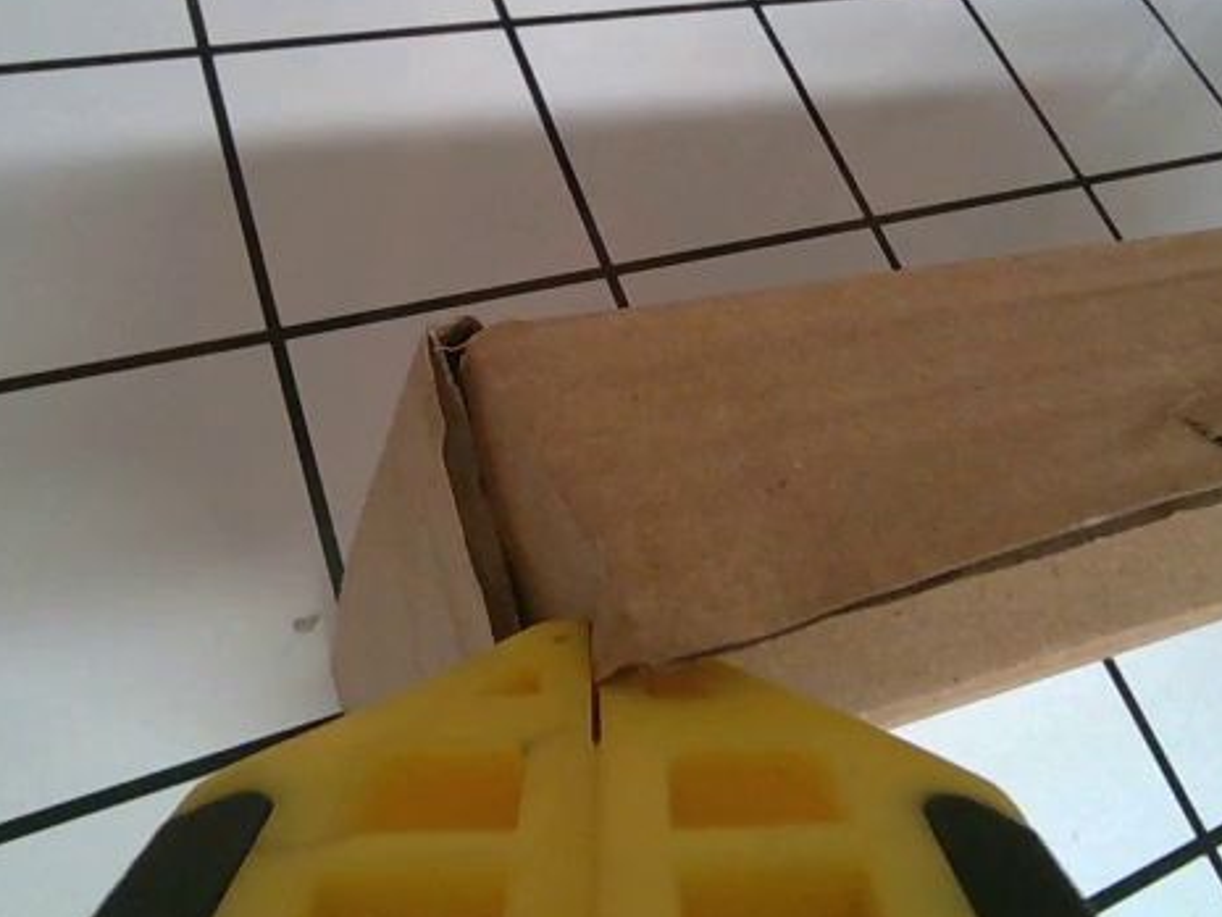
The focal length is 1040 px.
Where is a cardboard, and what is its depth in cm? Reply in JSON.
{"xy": [918, 490], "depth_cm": 10.7}
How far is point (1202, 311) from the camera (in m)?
0.143
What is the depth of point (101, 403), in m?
0.257
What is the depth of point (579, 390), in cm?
11.1
